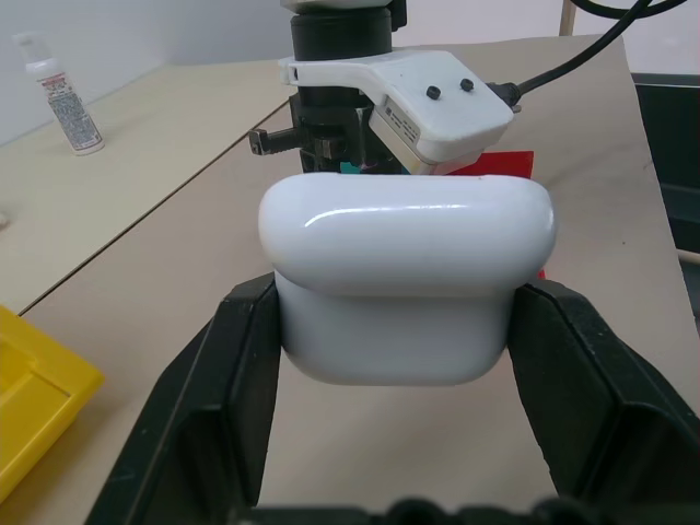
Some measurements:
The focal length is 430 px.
Query: Which has the larger depth value, the spot at (x=22, y=294) or the spot at (x=210, y=140)?
Result: As for the spot at (x=22, y=294) and the spot at (x=210, y=140), the farther away is the spot at (x=210, y=140).
Query: Looking at this photo, what's the depth of the spot at (x=51, y=391)?
Result: The spot at (x=51, y=391) lies at roughly 183 mm from the camera.
Query: depth from camera for the spot at (x=265, y=395)
Result: The spot at (x=265, y=395) lies at roughly 79 mm from the camera.
Query: Distance, the spot at (x=439, y=216) to the spot at (x=265, y=395)?
Result: A string stretched from the spot at (x=439, y=216) to the spot at (x=265, y=395) would measure 44 mm.
Query: Calculate the distance from the spot at (x=636, y=396) to the spot at (x=51, y=391).
Result: The straight-line distance between the spot at (x=636, y=396) and the spot at (x=51, y=391) is 210 mm.
Query: What distance is the spot at (x=159, y=256) from the camera at?
Result: The camera sees the spot at (x=159, y=256) at a depth of 318 mm.
Query: What distance separates the spot at (x=636, y=396) from the camera?
Result: The spot at (x=636, y=396) appears at a camera distance of 60 mm.
